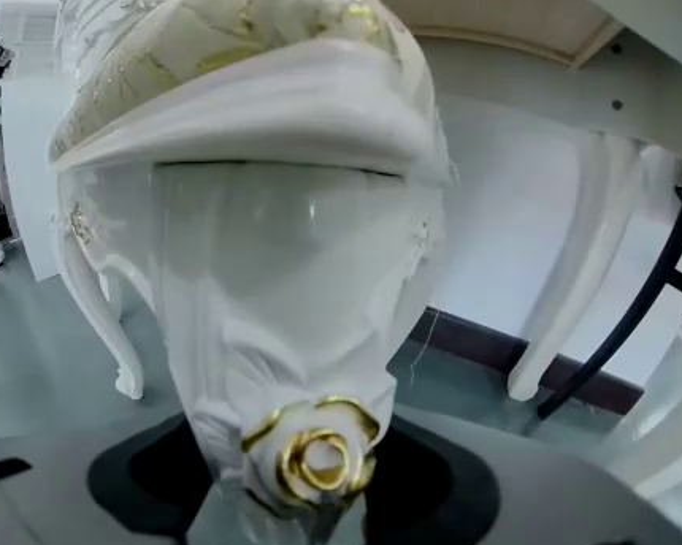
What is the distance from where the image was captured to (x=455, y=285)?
533 mm

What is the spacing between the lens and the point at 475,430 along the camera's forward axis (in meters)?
0.403

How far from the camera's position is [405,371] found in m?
0.511

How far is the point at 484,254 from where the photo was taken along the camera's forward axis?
498 mm

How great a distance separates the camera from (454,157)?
0.443 m

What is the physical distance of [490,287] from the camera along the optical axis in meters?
0.510

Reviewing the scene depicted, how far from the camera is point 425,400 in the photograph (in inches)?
17.83

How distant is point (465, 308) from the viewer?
0.539 metres

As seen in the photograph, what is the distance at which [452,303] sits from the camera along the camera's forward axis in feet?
1.790
